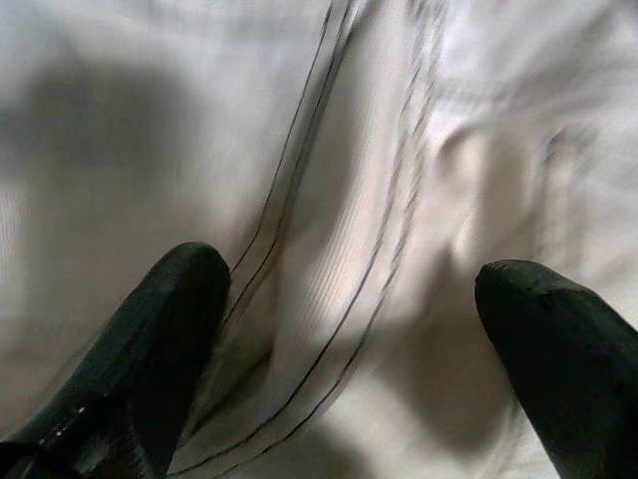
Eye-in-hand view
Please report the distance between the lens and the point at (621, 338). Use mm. 62 millimetres
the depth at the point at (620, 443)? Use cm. 6.3 centimetres
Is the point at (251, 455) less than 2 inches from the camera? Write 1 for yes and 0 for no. 0
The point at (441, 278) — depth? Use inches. 4.0 inches
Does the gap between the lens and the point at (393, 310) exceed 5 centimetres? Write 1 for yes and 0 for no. 1
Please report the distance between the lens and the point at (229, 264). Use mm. 107 millimetres
